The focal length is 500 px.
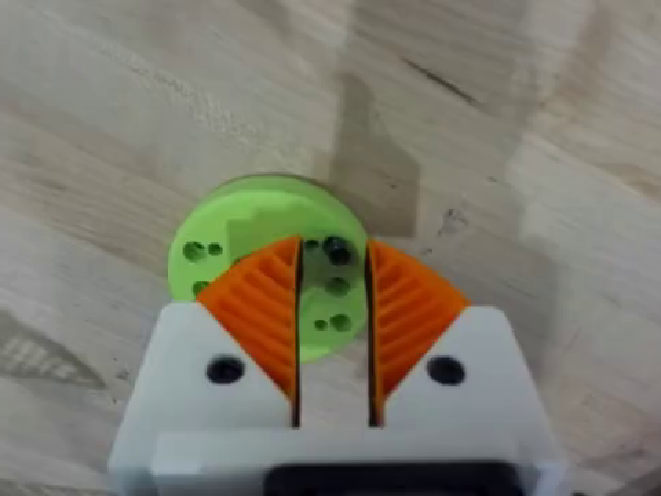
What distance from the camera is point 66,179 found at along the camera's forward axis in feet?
0.705

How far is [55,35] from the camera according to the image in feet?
0.609

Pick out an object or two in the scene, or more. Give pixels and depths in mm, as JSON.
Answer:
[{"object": "green holder", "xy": [237, 223], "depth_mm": 199}]

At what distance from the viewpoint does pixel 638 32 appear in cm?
17.4

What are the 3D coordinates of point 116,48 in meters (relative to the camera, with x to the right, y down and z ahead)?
(-0.081, -0.075, 0.187)

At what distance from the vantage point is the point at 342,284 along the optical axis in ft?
0.716

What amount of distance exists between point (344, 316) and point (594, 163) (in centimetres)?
11.9

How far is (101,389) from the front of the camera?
0.277 meters

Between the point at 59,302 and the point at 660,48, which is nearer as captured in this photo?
the point at 660,48

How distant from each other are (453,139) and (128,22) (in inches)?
5.08

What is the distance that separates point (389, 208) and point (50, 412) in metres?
0.231

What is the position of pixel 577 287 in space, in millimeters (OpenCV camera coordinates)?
(110, 17, 226)

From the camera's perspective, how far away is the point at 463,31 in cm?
17.7

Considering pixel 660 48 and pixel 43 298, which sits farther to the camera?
pixel 43 298

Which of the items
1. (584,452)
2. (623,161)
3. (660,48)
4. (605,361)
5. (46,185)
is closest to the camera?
(660,48)

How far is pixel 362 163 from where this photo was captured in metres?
0.203

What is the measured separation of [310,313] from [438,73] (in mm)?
110

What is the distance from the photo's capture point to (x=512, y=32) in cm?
17.6
